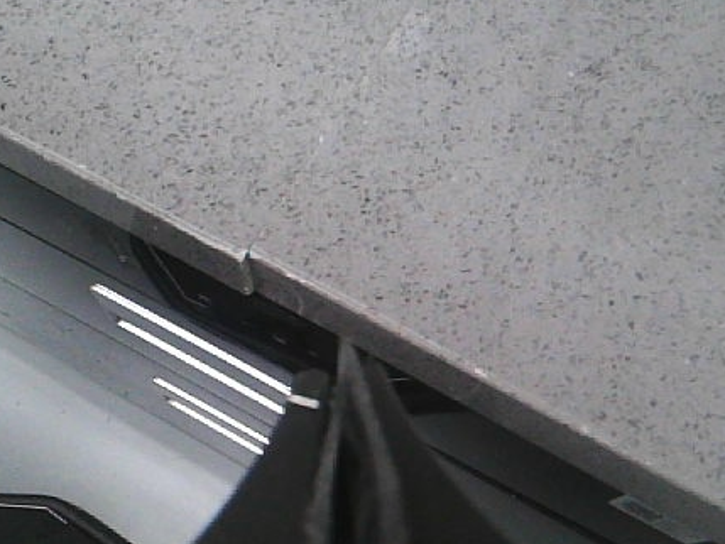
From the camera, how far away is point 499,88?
13.66 inches

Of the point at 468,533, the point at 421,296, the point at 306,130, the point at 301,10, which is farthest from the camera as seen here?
the point at 301,10

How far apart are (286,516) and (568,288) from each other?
0.249 meters

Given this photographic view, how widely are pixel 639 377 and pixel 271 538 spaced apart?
25.0cm

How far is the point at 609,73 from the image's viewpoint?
35.2cm

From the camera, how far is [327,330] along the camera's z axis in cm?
33.5

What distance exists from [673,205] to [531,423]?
0.338ft

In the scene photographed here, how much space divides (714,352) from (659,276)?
3.2 centimetres

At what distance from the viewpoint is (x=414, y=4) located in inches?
14.26

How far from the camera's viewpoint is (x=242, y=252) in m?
0.311

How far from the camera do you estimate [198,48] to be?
1.139ft

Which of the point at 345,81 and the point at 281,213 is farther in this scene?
the point at 345,81

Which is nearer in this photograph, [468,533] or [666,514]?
[468,533]

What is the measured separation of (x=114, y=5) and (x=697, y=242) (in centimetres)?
25.9

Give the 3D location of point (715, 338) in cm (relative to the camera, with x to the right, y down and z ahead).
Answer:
(12.6, 2.3, 30.9)

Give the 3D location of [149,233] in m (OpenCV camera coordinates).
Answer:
(-0.086, -0.015, 0.334)

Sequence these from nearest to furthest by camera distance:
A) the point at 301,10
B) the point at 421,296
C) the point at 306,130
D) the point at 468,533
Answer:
the point at 468,533 < the point at 421,296 < the point at 306,130 < the point at 301,10

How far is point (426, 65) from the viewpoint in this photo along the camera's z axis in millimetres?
350

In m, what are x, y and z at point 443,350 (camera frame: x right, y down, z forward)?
(0.029, 0.028, 0.301)

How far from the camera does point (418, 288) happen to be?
1.016 feet

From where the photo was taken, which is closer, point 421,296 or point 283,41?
point 421,296

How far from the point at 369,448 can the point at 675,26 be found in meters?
0.330

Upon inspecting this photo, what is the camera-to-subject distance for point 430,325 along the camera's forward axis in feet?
0.999
